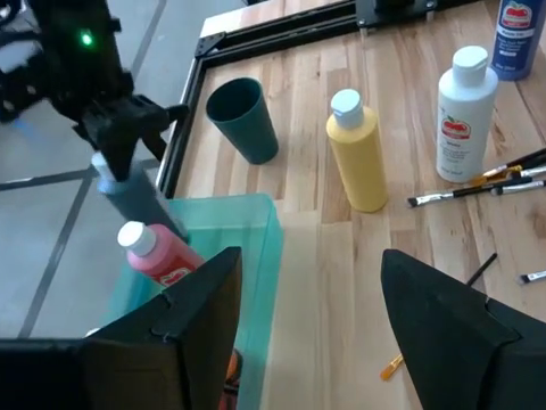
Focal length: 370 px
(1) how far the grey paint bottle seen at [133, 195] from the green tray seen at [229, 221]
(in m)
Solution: About 0.149 m.
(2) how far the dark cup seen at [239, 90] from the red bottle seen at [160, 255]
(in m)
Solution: About 0.271 m.
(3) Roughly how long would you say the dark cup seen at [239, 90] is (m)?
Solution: About 0.116 m.
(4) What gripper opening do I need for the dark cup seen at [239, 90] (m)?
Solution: About 0.067 m.
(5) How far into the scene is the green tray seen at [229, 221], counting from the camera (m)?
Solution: About 0.501 m.
